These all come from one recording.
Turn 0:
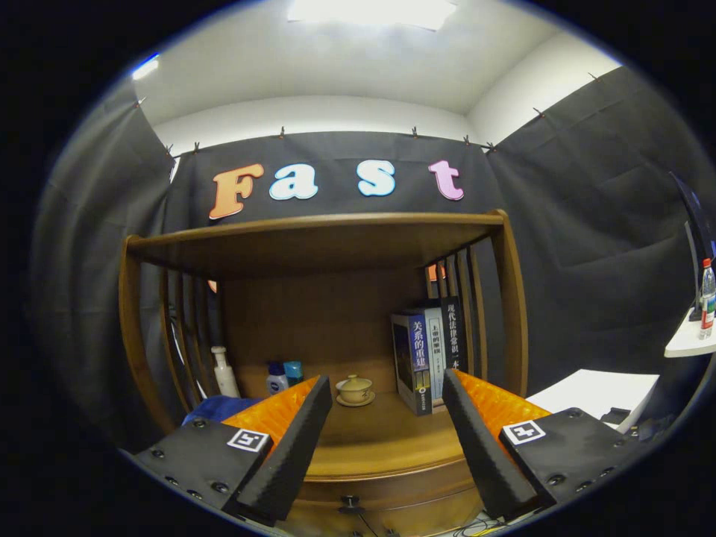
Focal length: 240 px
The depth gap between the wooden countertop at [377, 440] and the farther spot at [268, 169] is 96.5 centimetres.
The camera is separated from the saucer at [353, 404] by 52.1 centimetres.
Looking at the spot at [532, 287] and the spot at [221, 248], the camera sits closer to the spot at [221, 248].
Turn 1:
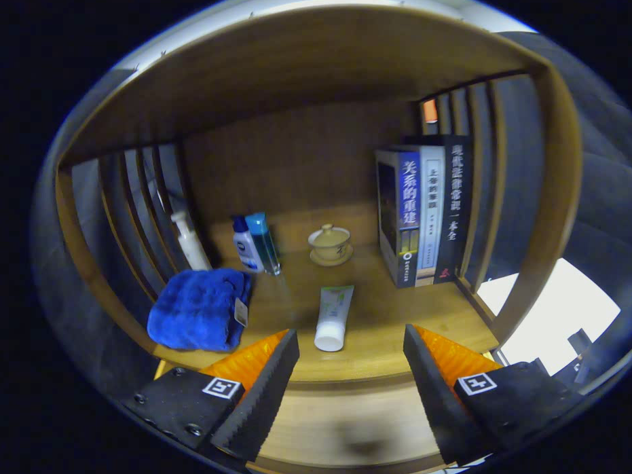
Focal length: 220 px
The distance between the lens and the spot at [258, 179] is 45.7 centimetres.
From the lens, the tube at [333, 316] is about 27.6 centimetres away.
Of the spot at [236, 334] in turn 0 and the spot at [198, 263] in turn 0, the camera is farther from the spot at [236, 334] in turn 0.
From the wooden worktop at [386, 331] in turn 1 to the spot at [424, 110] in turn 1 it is 46.1 centimetres.
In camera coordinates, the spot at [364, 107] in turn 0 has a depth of 176.3 centimetres.
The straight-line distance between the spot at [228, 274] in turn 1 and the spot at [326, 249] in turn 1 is 18.9 centimetres.
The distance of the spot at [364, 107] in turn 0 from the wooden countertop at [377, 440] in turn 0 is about 249.0 centimetres.
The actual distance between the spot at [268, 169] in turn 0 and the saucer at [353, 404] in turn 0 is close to 144.8 centimetres.
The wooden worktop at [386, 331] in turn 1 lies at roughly 26.9 centimetres from the camera.
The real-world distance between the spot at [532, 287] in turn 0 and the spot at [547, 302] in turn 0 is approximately 14.9 centimetres.
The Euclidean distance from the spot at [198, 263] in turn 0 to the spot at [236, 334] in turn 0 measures 29.0 centimetres.
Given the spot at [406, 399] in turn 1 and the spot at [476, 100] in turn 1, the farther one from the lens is the spot at [406, 399] in turn 1.
